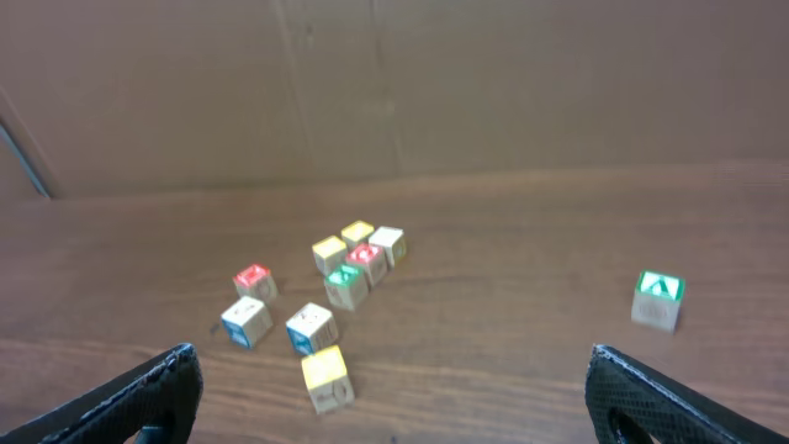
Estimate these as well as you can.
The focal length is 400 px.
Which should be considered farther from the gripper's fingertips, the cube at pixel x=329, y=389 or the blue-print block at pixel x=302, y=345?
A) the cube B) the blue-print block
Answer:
B) the blue-print block
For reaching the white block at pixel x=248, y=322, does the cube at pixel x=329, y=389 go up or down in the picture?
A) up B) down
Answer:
A) up
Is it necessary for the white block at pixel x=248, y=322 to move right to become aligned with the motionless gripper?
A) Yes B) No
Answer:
A) Yes
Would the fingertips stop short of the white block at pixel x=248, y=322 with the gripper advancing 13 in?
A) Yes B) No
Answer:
B) No
